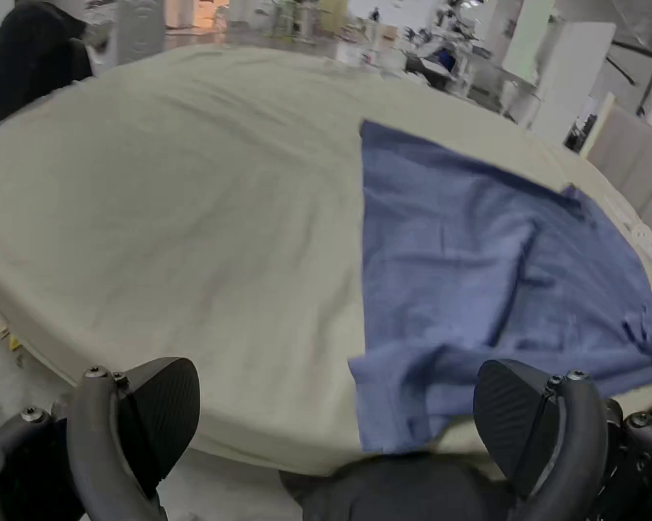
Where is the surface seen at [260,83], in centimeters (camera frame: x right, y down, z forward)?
(-14.2, -36.3, 48.5)

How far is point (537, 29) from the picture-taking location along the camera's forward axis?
6.716 feet

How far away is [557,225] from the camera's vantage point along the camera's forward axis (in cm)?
32.7

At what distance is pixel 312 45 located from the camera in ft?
13.17

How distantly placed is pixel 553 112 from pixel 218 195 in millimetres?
3672

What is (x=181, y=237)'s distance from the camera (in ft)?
0.66

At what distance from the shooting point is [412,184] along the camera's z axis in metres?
0.30

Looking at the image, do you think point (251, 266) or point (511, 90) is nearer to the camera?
point (251, 266)

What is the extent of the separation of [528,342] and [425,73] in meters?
4.23

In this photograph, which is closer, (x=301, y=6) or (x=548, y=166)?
(x=548, y=166)

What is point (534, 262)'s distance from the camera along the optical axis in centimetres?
25.6

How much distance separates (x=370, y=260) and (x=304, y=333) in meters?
0.08

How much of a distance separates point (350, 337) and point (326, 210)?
123 millimetres

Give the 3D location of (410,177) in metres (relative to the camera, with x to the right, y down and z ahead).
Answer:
(0.102, -0.099, 0.313)

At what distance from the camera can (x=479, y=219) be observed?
285mm

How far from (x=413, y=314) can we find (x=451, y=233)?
0.354 feet

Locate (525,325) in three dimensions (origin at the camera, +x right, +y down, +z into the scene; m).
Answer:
(0.180, 0.065, 0.207)

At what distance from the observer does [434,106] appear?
60.4 centimetres

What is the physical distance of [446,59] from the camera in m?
3.35

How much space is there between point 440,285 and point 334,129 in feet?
0.92

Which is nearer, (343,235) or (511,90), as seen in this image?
(343,235)

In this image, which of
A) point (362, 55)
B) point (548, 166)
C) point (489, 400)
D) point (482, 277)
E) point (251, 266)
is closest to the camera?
point (489, 400)

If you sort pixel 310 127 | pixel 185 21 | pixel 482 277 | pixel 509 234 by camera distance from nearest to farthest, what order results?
pixel 482 277, pixel 509 234, pixel 310 127, pixel 185 21
